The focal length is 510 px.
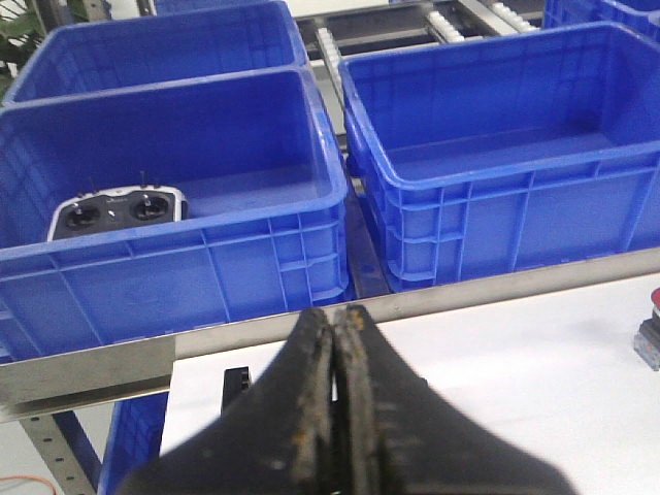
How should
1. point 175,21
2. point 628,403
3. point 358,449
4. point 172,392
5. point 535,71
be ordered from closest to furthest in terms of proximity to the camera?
1. point 358,449
2. point 628,403
3. point 172,392
4. point 535,71
5. point 175,21

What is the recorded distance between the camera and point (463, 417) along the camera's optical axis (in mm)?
69

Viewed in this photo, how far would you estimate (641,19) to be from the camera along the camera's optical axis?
0.732 metres

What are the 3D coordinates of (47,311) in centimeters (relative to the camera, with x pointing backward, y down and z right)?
(-50.2, 8.4, -27.6)

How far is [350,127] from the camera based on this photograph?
0.635 meters

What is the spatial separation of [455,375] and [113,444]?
61.6 cm

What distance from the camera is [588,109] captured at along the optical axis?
783 millimetres

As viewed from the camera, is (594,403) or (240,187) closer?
(594,403)

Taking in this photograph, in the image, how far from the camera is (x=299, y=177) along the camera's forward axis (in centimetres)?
74.8

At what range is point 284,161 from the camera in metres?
0.765

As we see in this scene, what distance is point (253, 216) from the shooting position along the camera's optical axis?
0.463m

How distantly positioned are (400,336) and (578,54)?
487 millimetres

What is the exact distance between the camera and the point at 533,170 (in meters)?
0.486

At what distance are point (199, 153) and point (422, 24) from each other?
75.6cm

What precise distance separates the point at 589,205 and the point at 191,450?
21.71 inches

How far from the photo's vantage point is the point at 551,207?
52.6cm

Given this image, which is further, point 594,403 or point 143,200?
point 143,200

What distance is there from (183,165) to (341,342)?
0.692m

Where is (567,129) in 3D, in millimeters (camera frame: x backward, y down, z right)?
(-787, -149, 364)

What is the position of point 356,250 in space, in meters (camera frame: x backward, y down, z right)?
(-0.615, 0.029, 0.031)

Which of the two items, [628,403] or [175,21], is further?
[175,21]

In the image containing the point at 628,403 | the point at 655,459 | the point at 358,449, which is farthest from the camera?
the point at 628,403

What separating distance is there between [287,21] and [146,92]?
0.892 feet
